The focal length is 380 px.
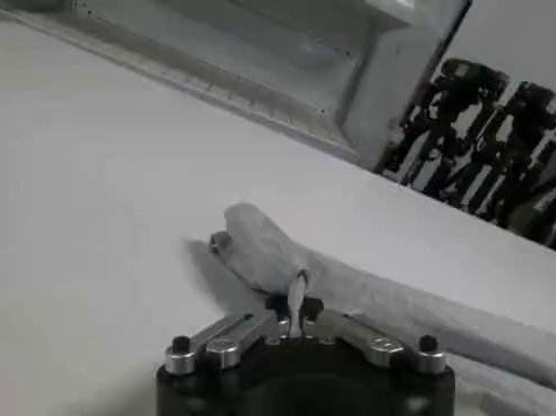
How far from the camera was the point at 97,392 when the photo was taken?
0.145m

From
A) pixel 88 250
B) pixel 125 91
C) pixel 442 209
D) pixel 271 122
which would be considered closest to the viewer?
pixel 88 250

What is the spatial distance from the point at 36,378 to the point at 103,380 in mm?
24

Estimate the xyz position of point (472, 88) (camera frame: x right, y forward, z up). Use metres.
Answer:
(0.537, 1.040, 0.329)

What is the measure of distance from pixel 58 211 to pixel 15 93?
0.612 feet

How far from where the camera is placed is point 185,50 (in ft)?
3.993

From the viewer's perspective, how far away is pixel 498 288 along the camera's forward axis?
0.421 m

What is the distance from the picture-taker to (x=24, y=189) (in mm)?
227

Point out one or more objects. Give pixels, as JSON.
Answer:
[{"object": "shirt", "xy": [268, 254]}]

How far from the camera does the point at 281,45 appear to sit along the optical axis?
122.1cm

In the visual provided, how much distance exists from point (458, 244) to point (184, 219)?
1.234 ft

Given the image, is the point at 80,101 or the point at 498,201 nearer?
the point at 80,101

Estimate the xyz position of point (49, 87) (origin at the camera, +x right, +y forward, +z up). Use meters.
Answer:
(-0.235, 0.378, 0.124)

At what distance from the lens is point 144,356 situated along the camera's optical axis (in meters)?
0.167

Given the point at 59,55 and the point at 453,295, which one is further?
the point at 59,55

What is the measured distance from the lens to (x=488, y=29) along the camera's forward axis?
144.5 cm

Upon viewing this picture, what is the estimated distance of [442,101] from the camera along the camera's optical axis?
3.696ft

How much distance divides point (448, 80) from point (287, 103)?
49.5 centimetres
